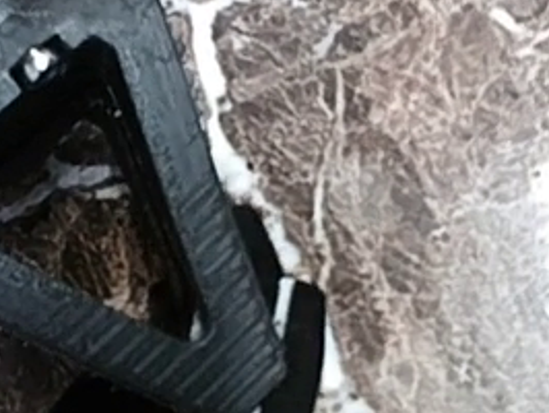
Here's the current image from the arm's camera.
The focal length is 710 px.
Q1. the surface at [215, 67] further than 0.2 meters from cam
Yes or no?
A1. no

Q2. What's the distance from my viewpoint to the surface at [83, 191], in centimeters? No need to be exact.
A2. The surface at [83, 191] sits about 16 centimeters away.

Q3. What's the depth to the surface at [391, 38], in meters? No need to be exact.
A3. Roughly 0.16 meters from the viewpoint.

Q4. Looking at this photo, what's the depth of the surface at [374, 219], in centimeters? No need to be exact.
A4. Its depth is about 14 centimeters.

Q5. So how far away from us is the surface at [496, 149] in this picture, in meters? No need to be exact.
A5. Roughly 0.15 meters from the viewpoint.

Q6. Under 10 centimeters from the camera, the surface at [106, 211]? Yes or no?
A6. no

